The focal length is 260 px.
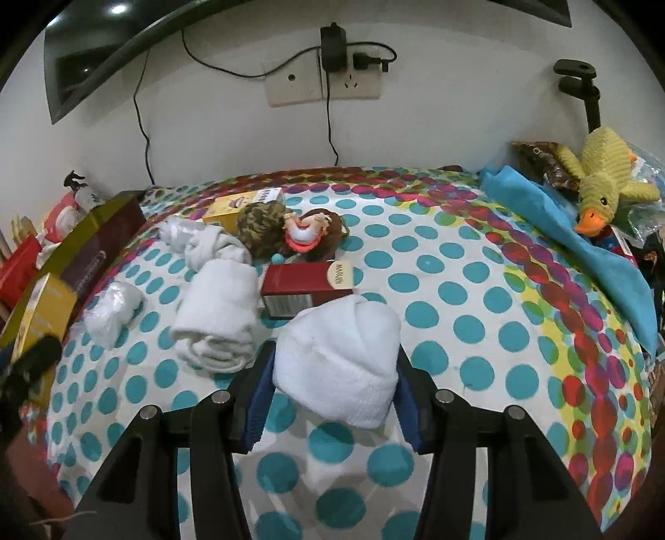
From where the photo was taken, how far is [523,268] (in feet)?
0.633

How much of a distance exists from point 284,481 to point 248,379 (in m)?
0.072

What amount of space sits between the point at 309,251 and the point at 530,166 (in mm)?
381

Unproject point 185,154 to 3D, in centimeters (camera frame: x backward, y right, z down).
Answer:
(-39.2, -28.2, -24.7)

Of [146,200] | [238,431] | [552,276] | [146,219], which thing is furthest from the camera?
[146,200]

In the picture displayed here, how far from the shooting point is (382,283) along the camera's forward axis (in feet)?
0.650

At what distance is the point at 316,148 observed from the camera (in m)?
0.378

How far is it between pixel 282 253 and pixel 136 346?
157 millimetres

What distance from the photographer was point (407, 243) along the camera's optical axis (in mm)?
230

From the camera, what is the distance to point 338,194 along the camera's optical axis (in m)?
0.316

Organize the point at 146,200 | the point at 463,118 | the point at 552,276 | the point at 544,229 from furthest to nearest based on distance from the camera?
the point at 146,200 → the point at 463,118 → the point at 544,229 → the point at 552,276

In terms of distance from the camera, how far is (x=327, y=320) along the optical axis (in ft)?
0.320

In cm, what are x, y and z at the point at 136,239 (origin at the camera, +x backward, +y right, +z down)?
(-30.7, -30.1, -6.6)

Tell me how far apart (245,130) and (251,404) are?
42.8 centimetres

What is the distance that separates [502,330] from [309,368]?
0.145m

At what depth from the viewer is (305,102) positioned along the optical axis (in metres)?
0.321

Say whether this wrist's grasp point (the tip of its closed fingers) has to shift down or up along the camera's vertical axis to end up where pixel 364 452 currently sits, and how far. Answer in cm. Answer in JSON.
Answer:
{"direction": "down", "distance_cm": 5.3}

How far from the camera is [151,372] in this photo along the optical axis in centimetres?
15.3

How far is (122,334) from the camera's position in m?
0.180

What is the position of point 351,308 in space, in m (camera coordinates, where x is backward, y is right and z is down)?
(-0.100, 0.008, 0.010)

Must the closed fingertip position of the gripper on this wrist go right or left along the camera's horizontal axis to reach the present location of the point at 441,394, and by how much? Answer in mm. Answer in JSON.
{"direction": "right", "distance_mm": 36}

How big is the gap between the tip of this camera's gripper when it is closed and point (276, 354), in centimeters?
3.8

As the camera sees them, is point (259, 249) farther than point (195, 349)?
Yes

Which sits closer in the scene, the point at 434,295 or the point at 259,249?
the point at 434,295

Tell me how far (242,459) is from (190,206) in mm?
373

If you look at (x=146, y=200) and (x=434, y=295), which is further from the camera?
(x=146, y=200)

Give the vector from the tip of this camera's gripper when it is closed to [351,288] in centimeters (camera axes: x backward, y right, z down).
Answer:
(-2.9, 1.1, -3.3)
